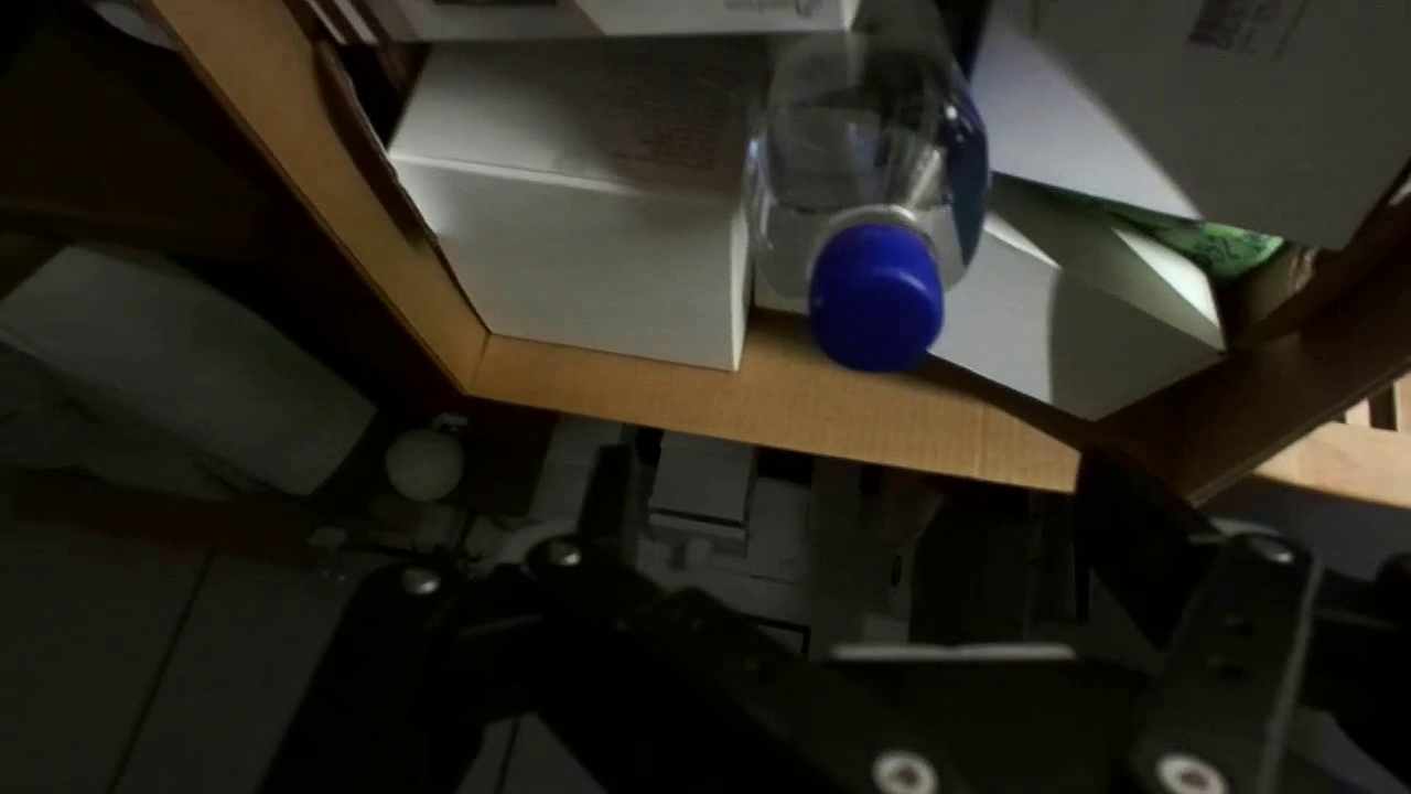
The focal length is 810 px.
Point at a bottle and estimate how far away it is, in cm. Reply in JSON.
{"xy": [869, 161], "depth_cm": 20.4}
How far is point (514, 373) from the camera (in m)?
0.450
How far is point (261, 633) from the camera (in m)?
3.489
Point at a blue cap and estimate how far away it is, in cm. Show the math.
Location: (874, 285)
Edges: (876, 224), (876, 371)
Apparent span = 371 - 224 = 147 px
Actual span ≈ 3.3 cm
Distance = focal length · actual span / apparent span = 810 · 3.3 / 147 = 18.2 cm
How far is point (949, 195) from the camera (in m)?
0.205
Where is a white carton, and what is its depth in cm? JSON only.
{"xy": [566, 152], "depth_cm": 31.8}
